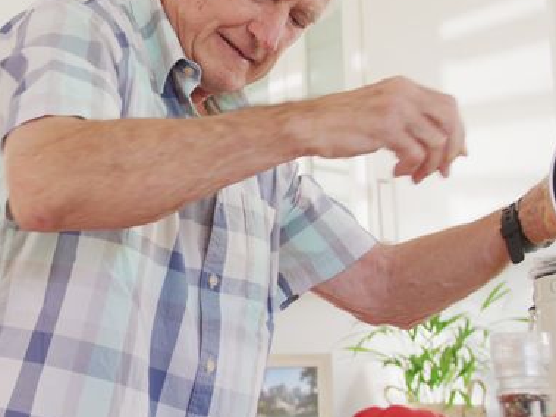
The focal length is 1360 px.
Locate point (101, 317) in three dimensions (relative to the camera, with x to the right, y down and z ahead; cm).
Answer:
(-18, 12, 143)

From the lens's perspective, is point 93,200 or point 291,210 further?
point 291,210

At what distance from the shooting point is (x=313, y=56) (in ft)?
15.9

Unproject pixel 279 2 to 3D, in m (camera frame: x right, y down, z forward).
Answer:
(0.00, -0.25, 1.64)

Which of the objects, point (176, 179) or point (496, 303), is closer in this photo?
point (176, 179)

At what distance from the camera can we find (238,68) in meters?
1.67

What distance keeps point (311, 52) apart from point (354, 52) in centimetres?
31

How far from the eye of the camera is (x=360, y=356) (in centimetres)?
442

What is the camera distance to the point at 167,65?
1.61 metres

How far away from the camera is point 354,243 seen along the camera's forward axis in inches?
71.8

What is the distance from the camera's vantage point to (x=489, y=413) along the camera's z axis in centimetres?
132

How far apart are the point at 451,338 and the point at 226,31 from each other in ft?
8.94

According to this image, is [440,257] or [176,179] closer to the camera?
[176,179]

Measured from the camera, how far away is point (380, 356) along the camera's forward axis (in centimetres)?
423

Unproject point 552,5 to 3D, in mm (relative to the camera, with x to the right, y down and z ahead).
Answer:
(767, -576, 3976)

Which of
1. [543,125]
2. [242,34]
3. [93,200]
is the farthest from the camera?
[543,125]

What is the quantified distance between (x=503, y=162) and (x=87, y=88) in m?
2.86

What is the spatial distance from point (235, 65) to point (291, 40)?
101 millimetres

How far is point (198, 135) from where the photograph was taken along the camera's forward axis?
1274 millimetres

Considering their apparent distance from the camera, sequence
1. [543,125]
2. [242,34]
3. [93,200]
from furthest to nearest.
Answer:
[543,125], [242,34], [93,200]

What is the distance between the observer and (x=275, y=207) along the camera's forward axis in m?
1.75

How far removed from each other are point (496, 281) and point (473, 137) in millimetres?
429

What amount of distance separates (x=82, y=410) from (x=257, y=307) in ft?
0.97
